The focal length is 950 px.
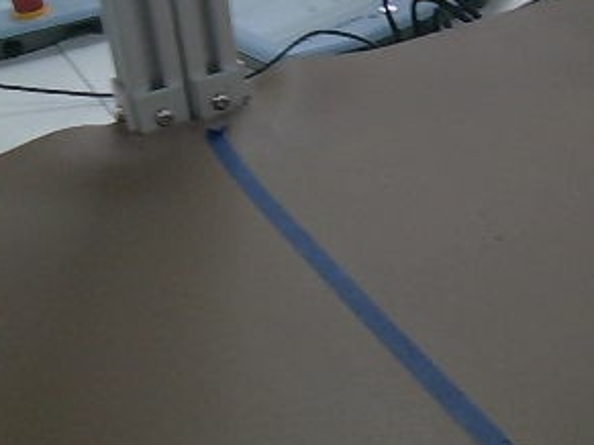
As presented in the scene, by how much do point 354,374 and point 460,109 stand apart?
21.9cm

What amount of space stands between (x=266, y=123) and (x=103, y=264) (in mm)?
139

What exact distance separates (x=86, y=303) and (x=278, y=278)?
8.1cm

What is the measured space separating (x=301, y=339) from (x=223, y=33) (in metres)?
0.214

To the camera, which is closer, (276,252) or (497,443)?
(497,443)

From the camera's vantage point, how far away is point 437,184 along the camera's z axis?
46.3 cm

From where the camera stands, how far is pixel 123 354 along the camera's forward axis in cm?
38.7

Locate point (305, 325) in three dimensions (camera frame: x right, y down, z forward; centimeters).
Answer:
(0.3, 4.2, 38.7)

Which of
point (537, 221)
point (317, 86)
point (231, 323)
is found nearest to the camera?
point (231, 323)

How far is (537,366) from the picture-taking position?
34.9 centimetres

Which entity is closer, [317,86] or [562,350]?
[562,350]

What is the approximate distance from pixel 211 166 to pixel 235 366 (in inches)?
6.06

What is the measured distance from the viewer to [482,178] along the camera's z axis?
463mm

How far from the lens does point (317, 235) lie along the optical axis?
0.439 m

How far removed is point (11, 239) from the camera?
0.466 meters

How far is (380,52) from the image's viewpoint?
600 mm

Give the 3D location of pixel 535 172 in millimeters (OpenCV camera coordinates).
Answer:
(118, -25, 461)

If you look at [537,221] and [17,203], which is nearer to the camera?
[537,221]

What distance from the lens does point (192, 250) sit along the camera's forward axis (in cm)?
44.1

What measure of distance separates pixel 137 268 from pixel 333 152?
0.126m

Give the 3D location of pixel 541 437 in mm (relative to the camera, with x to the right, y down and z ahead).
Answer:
(84, 75, 319)

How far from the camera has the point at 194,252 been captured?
0.439 meters

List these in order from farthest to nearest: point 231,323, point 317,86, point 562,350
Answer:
point 317,86, point 231,323, point 562,350
